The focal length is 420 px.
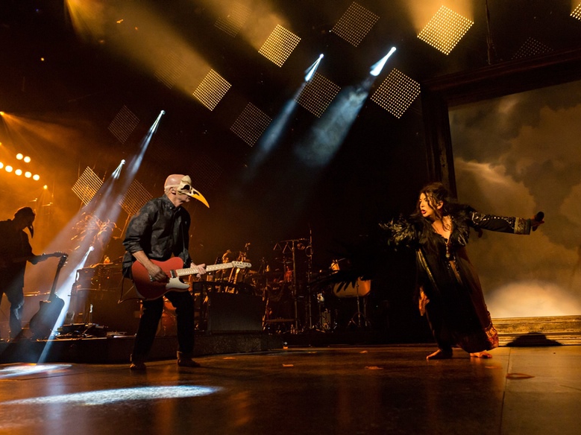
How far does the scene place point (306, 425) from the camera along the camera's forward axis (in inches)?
45.3

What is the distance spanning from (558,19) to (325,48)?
4.13m

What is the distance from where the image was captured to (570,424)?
1.06 metres

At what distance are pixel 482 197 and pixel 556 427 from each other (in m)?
4.98

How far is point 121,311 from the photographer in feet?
25.8

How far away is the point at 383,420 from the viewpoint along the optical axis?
1186 millimetres

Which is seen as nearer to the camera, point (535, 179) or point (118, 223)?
point (535, 179)

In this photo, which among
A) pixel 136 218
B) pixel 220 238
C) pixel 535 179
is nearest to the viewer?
pixel 136 218

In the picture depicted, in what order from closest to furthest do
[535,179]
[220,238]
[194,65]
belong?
[535,179] < [194,65] < [220,238]

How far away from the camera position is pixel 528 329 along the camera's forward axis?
5.17m

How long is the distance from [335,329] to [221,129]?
221 inches

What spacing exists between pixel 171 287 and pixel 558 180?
480 centimetres

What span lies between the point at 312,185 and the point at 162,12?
15.4 feet

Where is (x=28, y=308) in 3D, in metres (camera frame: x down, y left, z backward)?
(2.19, 6.33, -9.99)

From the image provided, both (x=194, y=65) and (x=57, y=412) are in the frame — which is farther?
(x=194, y=65)

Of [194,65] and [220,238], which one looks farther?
[220,238]

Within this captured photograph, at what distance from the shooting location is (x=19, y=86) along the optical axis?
9.93 meters

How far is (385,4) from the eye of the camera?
722 cm

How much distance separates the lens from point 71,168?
12698mm

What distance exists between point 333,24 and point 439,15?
6.71 feet

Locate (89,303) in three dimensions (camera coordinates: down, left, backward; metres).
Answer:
(1.76, 4.10, -8.44)

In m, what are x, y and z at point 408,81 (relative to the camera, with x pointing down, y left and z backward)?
(-2.62, -2.27, -8.03)

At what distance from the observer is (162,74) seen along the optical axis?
31.6ft
